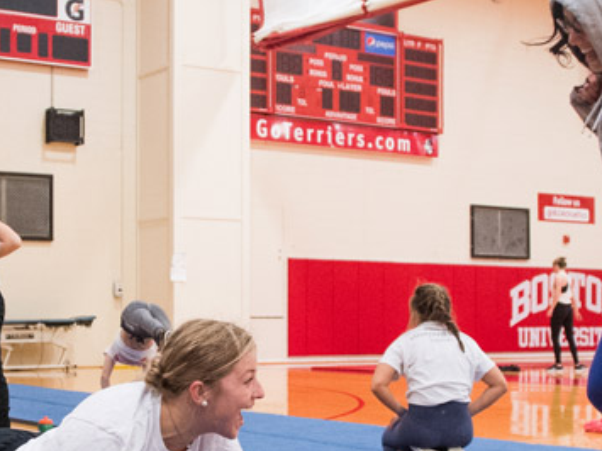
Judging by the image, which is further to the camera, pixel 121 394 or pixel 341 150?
pixel 341 150

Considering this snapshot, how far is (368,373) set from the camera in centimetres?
1281

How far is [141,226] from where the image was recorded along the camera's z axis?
13.8m

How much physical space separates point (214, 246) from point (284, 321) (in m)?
2.00

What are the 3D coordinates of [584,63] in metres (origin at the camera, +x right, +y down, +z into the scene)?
(0.67, -0.38, 2.66)

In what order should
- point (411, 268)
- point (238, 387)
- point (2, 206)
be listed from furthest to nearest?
point (411, 268) > point (2, 206) > point (238, 387)

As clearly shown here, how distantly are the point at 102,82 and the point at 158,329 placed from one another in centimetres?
896

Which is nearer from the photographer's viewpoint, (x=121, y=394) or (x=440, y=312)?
(x=121, y=394)

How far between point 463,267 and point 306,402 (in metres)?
7.92

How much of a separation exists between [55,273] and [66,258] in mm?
233

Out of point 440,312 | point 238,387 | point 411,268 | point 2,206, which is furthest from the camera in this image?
point 411,268

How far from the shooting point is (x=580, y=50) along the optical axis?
256 cm

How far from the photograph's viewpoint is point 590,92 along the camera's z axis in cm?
271

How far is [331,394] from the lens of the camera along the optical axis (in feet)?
31.9

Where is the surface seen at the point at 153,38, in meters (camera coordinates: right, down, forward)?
(-1.75, -2.23, 13.75)

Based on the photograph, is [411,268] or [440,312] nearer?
[440,312]

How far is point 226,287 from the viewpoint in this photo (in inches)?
525

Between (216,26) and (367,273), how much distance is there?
13.3 ft

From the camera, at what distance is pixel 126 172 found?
13.9 metres

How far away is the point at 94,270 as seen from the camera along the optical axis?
1362 cm

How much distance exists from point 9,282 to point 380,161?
17.8 ft

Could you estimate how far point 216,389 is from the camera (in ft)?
6.86

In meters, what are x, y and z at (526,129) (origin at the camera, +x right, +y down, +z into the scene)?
(3.47, -1.46, 17.15)
